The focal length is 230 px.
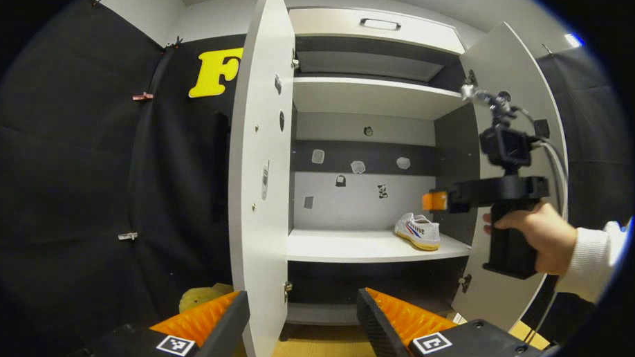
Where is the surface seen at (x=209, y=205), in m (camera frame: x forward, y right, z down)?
(0.876, -0.471, 0.132)

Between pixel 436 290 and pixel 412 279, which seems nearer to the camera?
pixel 436 290

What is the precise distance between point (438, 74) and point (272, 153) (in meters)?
0.699

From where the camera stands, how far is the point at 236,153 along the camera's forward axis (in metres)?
0.203

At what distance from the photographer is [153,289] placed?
2.396 ft

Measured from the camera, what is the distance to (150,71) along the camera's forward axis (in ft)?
2.565

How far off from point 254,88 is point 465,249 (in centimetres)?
59.0

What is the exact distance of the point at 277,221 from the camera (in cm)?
35.3

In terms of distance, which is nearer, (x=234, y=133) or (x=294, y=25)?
(x=234, y=133)

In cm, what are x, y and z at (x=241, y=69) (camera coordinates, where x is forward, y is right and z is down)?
(20.7, -8.1, -13.8)

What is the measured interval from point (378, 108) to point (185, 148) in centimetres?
81.6

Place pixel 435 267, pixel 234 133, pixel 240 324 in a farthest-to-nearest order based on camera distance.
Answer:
pixel 435 267 → pixel 234 133 → pixel 240 324

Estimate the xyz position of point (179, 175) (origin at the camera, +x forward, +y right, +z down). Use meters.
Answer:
(0.847, -0.610, -0.023)

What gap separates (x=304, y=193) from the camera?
74.2cm

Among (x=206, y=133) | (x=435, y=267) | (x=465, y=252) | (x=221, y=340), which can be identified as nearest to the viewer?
(x=221, y=340)

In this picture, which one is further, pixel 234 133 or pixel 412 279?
pixel 412 279

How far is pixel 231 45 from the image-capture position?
2.929 feet

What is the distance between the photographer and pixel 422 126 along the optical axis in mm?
739

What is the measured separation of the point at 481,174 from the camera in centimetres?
44.8

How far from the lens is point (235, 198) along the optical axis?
0.201m

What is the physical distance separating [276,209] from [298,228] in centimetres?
39.9

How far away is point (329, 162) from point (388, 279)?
0.497m

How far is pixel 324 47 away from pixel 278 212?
1.814ft
